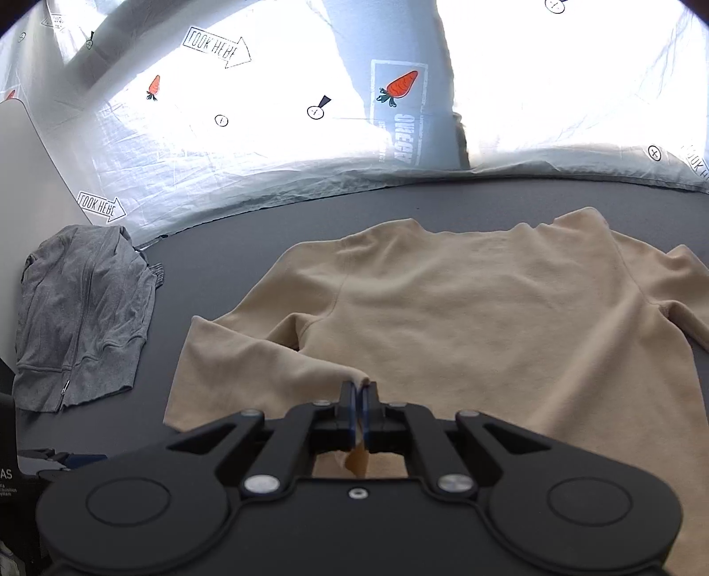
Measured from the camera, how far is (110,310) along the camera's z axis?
42.6 centimetres

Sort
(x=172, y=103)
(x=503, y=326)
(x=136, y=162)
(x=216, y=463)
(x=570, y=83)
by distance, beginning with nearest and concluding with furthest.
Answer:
(x=216, y=463), (x=503, y=326), (x=570, y=83), (x=172, y=103), (x=136, y=162)

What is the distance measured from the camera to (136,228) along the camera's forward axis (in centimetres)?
65.8

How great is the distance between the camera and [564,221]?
1.083 feet

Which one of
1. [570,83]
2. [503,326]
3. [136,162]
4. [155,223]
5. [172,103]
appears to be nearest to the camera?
[503,326]

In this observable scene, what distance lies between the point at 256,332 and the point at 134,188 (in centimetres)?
59.6

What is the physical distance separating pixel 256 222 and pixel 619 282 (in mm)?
548

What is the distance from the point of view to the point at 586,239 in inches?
11.58

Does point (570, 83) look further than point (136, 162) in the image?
No

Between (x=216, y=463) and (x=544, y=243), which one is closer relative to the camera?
(x=216, y=463)

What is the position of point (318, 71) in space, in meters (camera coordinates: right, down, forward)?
(-0.065, -0.356, 0.403)

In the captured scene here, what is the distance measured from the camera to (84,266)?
44.4 cm

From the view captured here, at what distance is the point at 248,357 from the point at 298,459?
0.541 feet

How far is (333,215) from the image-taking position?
0.490 m

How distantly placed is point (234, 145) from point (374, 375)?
52.2 cm

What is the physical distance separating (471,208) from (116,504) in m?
0.450

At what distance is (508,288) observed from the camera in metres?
0.284

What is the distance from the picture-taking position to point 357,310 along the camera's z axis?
299 millimetres

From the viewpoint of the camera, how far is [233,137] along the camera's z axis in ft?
1.722

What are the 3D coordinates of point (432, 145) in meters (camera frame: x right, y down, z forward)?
(0.110, -0.253, 0.462)

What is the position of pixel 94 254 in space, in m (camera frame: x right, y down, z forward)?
(-0.506, -0.100, 0.469)

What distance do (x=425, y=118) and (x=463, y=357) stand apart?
369 mm

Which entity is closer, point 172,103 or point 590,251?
point 590,251
